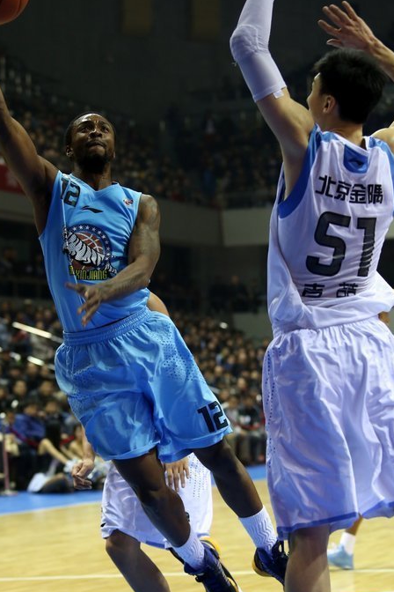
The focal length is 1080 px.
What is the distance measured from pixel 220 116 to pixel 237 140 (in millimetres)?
1353

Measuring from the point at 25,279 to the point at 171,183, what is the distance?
22.5ft

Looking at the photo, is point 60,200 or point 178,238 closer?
point 60,200

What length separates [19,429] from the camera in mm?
15752

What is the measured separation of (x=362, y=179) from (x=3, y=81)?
2461 cm

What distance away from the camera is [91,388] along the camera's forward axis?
4.48 m

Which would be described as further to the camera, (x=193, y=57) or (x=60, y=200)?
(x=193, y=57)

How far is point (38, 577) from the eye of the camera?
8.32 m

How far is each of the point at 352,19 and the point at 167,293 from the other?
24765mm

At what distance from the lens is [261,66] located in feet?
11.7

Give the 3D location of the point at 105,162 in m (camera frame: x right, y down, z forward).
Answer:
(-0.40, -0.58, 4.71)

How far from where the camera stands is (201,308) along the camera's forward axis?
3032 centimetres

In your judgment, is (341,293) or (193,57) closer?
(341,293)

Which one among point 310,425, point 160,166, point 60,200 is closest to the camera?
point 310,425

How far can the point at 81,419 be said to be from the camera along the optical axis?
455cm

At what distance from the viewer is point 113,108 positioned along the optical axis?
106 ft

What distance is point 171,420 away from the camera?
4559 mm

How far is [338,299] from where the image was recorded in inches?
146

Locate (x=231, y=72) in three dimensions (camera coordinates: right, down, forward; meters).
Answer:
(1.10, -7.07, 34.58)

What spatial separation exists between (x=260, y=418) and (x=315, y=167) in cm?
1752

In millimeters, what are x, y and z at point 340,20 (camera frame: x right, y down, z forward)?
(536, -1026, 4089)

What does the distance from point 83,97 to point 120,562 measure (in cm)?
2731

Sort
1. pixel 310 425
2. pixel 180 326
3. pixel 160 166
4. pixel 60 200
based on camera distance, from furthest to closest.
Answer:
pixel 160 166
pixel 180 326
pixel 60 200
pixel 310 425
